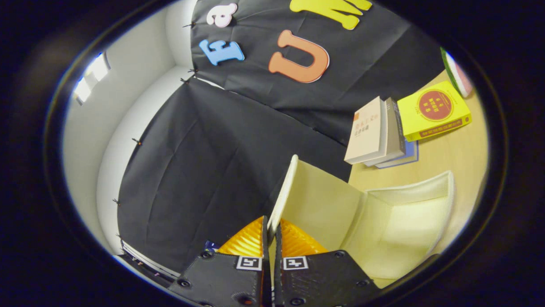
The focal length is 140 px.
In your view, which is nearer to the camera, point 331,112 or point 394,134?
point 394,134

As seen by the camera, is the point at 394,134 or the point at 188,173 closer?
the point at 394,134

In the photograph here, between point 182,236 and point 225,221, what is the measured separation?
0.39 metres

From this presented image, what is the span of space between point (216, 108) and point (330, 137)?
939mm

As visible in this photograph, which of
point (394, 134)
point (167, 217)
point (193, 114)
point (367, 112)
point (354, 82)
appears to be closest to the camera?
point (394, 134)

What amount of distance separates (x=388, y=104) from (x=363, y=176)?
350 mm

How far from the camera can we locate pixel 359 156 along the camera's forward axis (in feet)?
1.39

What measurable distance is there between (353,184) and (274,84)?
0.83 metres

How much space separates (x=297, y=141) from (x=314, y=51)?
0.69 m

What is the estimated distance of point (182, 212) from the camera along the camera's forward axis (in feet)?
2.52

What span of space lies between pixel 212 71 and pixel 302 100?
870 mm

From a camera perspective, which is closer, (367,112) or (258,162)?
(367,112)

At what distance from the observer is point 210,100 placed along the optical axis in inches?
42.03

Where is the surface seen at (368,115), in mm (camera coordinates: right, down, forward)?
(383, -176, 462)

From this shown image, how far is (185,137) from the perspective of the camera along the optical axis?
95.0 cm

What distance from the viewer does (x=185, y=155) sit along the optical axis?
91.0cm

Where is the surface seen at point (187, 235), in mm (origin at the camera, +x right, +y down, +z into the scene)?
(-614, 663, 712)

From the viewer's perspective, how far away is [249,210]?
0.90m

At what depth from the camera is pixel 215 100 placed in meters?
1.07

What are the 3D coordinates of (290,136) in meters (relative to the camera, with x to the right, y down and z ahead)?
(0.129, -0.140, 0.998)

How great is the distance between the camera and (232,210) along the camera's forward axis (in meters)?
0.88

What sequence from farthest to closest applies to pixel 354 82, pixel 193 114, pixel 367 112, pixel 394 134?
pixel 193 114 → pixel 354 82 → pixel 367 112 → pixel 394 134

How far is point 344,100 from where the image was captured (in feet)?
2.30
